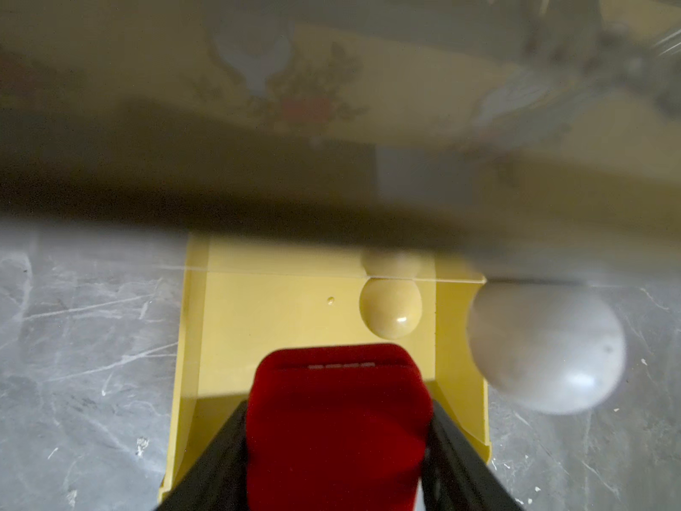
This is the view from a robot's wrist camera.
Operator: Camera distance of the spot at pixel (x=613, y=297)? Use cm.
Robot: 33.0 cm.
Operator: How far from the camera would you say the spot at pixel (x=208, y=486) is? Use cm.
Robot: 6.3 cm.
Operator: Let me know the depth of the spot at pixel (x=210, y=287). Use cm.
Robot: 20.4 cm.
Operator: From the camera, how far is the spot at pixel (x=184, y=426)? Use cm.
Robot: 16.6 cm.
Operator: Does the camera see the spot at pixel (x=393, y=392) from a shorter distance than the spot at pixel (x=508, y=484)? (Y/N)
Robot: Y.
